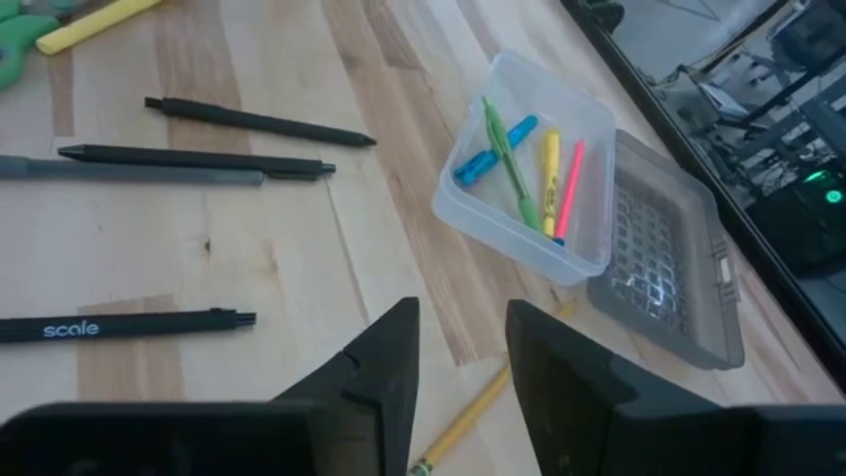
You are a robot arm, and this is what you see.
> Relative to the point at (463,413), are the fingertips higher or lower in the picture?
higher
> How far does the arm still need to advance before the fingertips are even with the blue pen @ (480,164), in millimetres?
241
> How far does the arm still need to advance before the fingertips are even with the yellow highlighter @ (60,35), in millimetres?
180
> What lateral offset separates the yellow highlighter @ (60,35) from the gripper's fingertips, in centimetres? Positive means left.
22.5
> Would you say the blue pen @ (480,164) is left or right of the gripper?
right
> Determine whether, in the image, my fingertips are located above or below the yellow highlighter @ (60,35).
below
